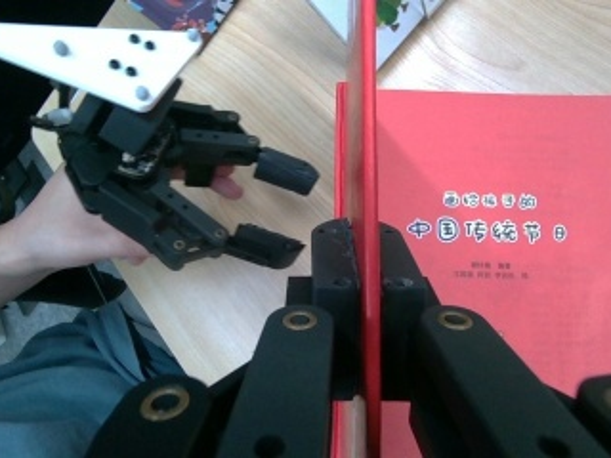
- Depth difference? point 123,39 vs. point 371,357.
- Something like 0.115m.
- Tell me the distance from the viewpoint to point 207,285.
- The depth is 0.359m.
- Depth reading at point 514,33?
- Maybe 0.280m.
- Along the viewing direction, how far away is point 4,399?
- 0.363m, roughly.
